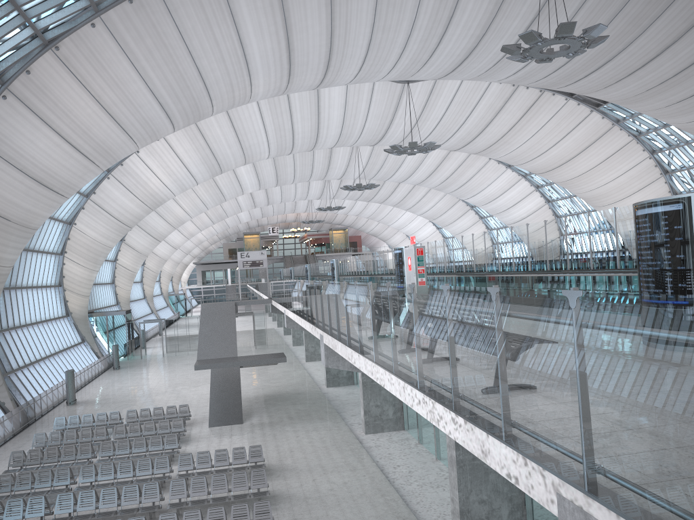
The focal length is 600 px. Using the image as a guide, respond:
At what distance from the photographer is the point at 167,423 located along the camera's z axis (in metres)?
23.5

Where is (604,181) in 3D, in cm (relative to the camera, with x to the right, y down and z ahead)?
(2202, -676, 5145)

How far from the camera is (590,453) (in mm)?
3054

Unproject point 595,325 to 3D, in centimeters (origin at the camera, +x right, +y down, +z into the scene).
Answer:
(122, 32, 295)

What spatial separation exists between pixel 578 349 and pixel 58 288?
44.9 meters

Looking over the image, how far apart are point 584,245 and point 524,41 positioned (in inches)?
451

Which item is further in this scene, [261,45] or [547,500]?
[261,45]

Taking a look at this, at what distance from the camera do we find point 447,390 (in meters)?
5.13

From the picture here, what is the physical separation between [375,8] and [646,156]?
3200cm

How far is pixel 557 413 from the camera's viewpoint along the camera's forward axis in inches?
132

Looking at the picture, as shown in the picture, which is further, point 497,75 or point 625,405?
point 497,75

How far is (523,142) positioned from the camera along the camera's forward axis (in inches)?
1956

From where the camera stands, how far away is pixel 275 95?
33151 millimetres

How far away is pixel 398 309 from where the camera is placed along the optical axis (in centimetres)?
656

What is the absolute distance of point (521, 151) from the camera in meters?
51.1

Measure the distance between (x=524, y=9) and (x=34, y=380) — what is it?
3133cm

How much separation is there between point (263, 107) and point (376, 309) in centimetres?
3667

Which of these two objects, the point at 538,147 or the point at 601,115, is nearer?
the point at 601,115

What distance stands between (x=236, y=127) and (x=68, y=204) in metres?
12.4

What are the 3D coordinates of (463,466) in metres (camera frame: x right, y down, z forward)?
(2.56, 4.52, 13.18)

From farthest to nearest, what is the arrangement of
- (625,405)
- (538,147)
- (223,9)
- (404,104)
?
(538,147) > (404,104) > (223,9) > (625,405)

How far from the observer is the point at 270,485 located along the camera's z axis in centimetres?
1784

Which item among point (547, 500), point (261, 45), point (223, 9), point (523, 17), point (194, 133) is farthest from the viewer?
point (194, 133)
